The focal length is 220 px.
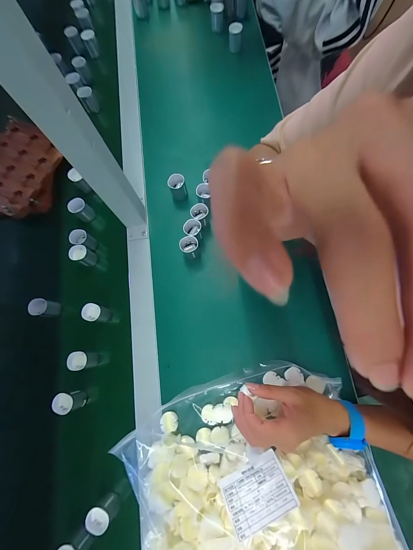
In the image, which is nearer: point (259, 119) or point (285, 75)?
point (285, 75)

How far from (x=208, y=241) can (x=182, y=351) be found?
22.0cm

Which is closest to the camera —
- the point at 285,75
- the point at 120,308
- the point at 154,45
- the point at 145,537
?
the point at 145,537

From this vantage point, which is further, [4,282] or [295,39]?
[295,39]

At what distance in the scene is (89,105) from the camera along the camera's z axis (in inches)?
21.25

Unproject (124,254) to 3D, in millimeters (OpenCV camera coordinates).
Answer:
(-186, -42, 536)

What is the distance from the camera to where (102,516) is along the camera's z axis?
0.28 meters

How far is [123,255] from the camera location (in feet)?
1.75

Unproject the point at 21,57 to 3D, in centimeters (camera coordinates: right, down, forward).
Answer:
(-14.6, -17.1, 20.5)

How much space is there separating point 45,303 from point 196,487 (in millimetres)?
362

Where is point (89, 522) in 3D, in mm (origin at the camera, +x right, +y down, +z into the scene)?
(-154, 331, 279)

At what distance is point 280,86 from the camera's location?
0.78m

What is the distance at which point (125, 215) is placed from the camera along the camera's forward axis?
15.64 inches

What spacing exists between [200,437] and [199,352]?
0.15 m

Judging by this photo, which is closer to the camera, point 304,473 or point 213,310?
point 304,473

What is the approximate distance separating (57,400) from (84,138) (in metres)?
0.35

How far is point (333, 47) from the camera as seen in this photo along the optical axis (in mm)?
562

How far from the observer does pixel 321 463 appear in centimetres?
26.0

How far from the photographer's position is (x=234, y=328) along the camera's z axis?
1.474ft

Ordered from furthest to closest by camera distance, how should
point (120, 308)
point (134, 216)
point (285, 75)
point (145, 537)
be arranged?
point (285, 75) > point (120, 308) > point (134, 216) > point (145, 537)

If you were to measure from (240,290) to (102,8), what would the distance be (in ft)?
2.91

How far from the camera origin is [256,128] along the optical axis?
1003 millimetres

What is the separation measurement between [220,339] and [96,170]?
34.2 centimetres
